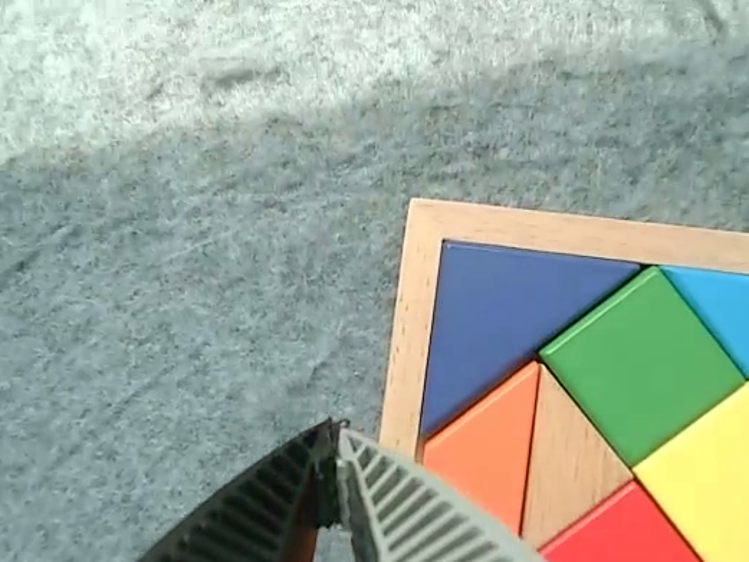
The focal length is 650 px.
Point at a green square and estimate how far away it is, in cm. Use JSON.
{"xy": [640, 367], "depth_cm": 15.5}
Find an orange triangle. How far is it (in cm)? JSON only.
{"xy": [489, 466], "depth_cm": 15.9}
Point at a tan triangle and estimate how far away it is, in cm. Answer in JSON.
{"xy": [568, 466], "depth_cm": 15.7}
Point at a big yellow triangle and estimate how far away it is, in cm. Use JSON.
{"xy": [748, 490], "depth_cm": 15.3}
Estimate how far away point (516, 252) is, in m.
0.16
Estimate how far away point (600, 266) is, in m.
0.16
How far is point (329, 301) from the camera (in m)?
0.17
